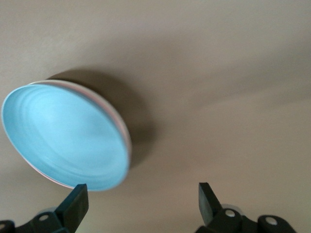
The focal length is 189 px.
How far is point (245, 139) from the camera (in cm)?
28.1
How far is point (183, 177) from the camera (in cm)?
33.2
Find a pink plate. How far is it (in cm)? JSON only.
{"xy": [115, 115], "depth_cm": 25.9}
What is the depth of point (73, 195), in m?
0.129
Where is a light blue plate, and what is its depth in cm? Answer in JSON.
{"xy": [63, 138], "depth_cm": 30.3}
